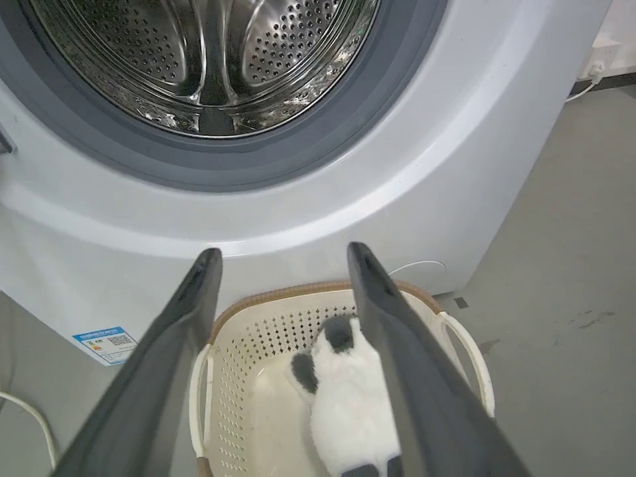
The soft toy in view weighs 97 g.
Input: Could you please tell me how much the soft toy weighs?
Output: 97 g
Input: How long would a straight line from point 504,381 to the panda at 348,397 be (millimeters)? A rough figure will do.
Output: 269
Input: How far away from the viewer does the panda at 348,397 sit (millimeters)? A rough figure will do.
Output: 376
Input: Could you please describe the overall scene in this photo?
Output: A light-coloured front-loading washing machine stands on a grey floor, with its metal drum visible. In front of it is a cream basket with perforated sides, holding a black and white plush toy. Two dark gripper fingers reach into view from the bottom of the photo.
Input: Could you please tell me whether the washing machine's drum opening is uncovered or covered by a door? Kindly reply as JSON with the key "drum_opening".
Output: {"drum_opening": "uncovered"}
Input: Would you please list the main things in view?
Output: Washing machine, basket, plush toy, gripper fingers
